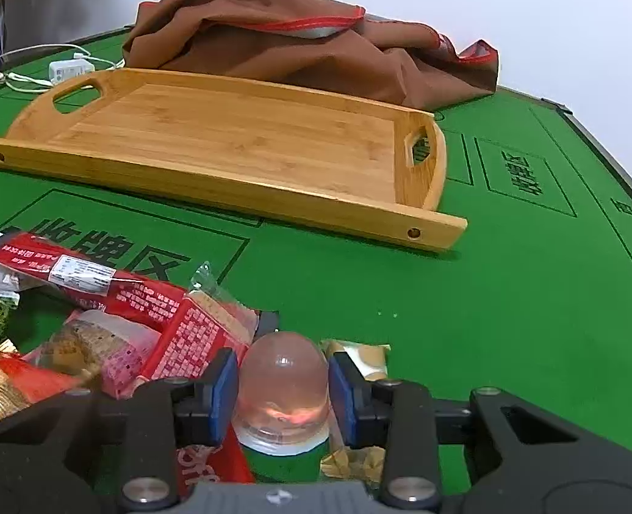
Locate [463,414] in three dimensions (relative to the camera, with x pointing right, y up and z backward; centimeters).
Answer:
(3.2, -3.4, -9.1)

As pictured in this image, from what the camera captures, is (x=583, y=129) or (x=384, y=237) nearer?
(x=384, y=237)

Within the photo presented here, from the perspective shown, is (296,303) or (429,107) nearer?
(296,303)

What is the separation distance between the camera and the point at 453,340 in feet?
0.752

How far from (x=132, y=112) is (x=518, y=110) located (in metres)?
0.634

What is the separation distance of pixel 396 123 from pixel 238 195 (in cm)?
25.8

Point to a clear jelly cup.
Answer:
(283, 386)

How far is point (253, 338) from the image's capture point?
0.654 ft

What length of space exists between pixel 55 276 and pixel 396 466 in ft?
0.570

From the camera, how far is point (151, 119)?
396mm

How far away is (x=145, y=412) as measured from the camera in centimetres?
7.9

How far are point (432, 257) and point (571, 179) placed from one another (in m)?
0.309

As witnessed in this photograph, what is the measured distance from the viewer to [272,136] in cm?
39.3

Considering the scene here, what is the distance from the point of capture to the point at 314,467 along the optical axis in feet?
0.487

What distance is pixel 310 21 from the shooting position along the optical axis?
0.455 metres

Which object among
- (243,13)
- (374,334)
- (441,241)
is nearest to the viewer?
(374,334)

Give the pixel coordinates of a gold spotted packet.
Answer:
[357,355]

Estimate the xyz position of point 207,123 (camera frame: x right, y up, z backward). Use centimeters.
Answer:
(-10.0, 12.5, -40.2)

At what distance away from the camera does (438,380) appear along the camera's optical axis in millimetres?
206
